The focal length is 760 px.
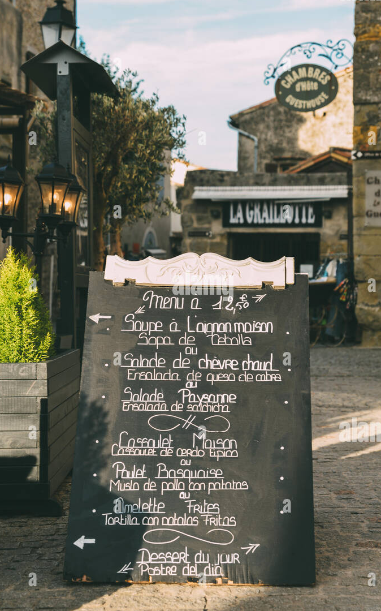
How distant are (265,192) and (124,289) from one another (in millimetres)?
13797

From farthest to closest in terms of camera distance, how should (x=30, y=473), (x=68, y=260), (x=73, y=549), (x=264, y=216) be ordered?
(x=264, y=216), (x=68, y=260), (x=30, y=473), (x=73, y=549)

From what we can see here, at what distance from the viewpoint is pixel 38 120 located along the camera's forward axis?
18289mm

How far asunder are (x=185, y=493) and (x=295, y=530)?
21.1 inches

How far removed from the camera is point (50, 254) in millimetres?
21455

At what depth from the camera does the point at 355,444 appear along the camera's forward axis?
6.41 m

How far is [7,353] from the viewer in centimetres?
446

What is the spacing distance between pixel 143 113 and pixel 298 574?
49.5 feet

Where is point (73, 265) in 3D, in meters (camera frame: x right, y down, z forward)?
(-0.92, -0.32, 6.03)

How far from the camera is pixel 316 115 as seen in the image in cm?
2537

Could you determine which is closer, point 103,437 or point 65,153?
point 103,437

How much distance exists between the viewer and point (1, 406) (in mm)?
4384

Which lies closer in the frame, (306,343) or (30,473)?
(306,343)

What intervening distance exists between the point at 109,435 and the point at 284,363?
913 mm

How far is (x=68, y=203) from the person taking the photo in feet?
20.5

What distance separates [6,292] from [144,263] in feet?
3.50

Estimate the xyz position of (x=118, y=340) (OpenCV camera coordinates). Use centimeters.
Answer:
(-35, 18, 377)

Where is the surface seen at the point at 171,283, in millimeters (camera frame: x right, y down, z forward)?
(-96, -110, 3851)

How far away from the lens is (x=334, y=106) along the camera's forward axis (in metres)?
25.1

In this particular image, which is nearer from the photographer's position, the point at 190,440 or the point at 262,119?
the point at 190,440

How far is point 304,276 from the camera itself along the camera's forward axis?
12.4 feet

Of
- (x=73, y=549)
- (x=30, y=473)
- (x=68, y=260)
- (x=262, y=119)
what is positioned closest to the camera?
(x=73, y=549)

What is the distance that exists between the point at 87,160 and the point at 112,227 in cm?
1139
